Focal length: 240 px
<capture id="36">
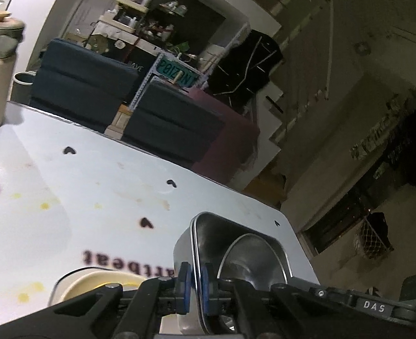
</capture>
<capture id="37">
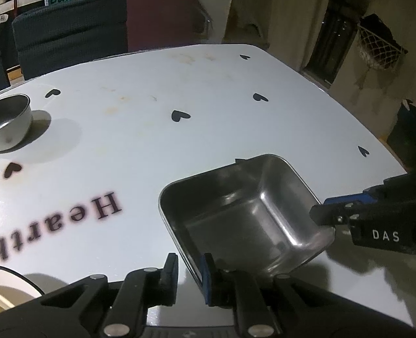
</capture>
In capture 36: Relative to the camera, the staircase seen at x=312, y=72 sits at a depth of 2.09m.
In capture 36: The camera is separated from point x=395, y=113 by 1.64m.
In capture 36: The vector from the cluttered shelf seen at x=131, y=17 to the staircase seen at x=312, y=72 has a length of 1.70m.
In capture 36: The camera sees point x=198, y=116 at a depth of 0.99m.
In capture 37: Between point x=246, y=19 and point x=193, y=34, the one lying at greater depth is point x=246, y=19.
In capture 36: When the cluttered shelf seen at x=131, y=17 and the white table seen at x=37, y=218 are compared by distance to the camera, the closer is the white table.
